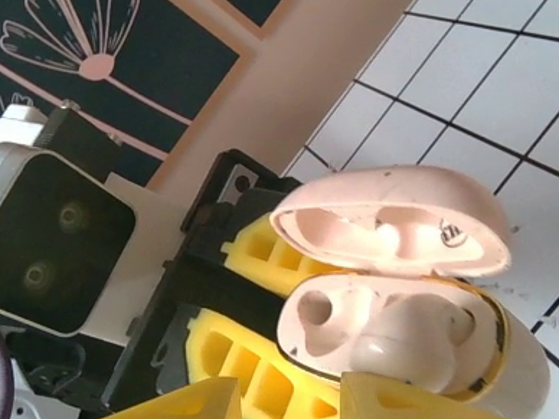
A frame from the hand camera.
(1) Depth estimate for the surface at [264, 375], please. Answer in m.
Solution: 0.138 m
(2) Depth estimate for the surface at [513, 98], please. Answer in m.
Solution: 0.467 m
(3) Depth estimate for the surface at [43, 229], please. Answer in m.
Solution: 0.147 m
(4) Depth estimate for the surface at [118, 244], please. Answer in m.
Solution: 0.165 m
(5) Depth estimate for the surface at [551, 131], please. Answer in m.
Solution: 0.419 m
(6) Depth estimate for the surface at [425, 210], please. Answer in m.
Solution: 0.103 m
